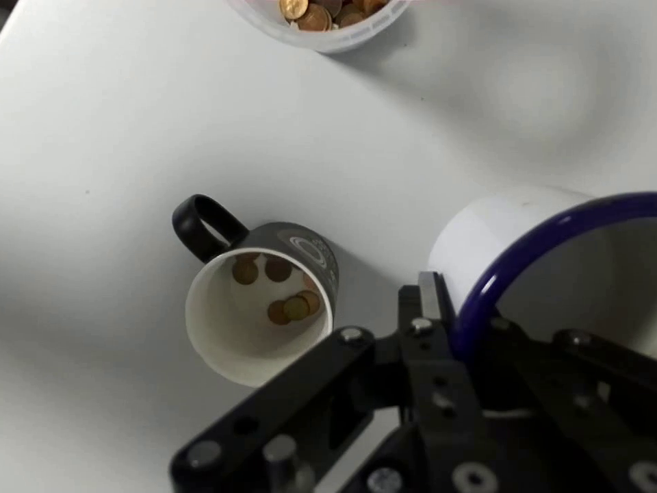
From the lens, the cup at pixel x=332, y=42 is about 20.6 centimetres away.
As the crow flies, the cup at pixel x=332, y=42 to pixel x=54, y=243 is 28.8 centimetres.
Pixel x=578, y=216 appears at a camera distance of 11.6 centimetres.
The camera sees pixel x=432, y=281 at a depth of 16.4 centimetres.
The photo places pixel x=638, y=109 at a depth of 32.1 centimetres.
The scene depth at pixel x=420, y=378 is 9.8 centimetres.
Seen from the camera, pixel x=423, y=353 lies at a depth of 11.3 centimetres.
